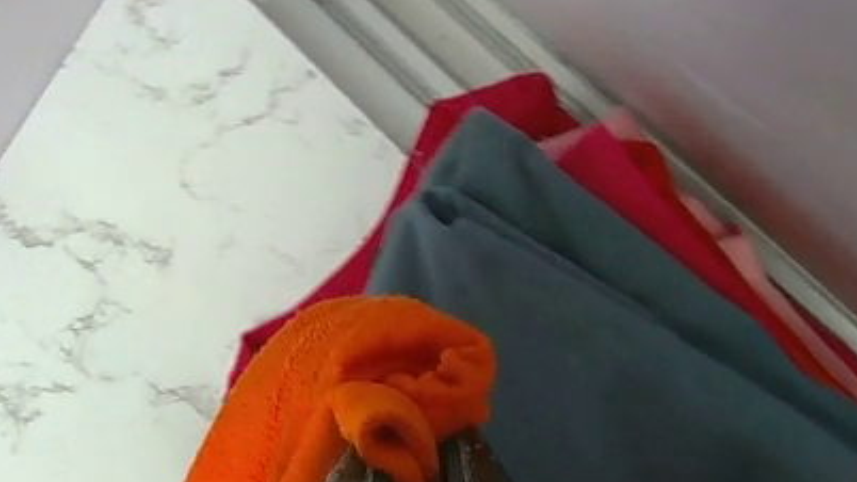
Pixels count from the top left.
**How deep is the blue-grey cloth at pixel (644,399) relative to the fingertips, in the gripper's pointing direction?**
About 2.0in.

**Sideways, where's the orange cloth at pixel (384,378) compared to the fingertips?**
About 0.2in to the left.

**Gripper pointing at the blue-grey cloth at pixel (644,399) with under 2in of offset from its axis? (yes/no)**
No

